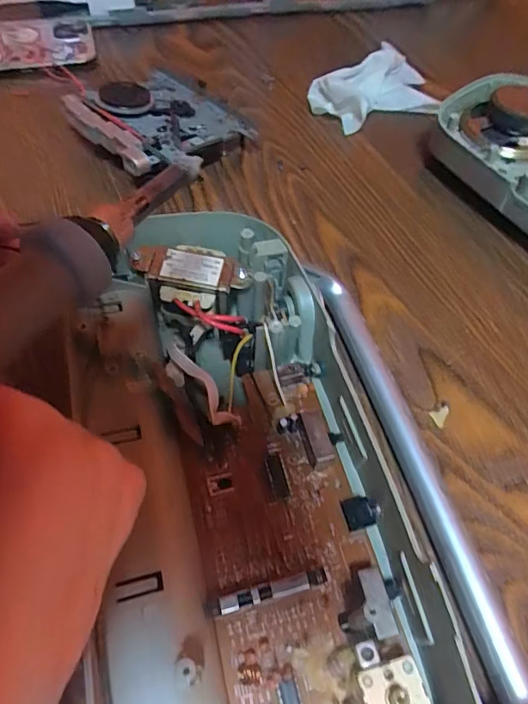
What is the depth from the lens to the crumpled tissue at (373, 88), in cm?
38.9
